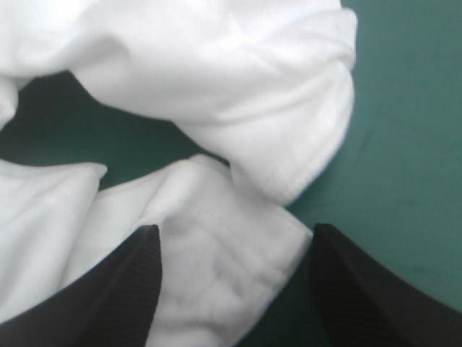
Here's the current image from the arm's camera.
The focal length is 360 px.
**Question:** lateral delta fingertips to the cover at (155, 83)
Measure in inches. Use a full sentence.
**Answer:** The lateral shift required before the jaws line up with the cover at (155, 83) is 0.9 in left.

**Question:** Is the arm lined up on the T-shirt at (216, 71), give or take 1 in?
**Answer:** no

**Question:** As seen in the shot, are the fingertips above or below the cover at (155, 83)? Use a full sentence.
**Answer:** In the shot, the fingertips are below the cover at (155, 83).

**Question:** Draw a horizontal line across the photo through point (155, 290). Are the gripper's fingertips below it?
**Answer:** No.

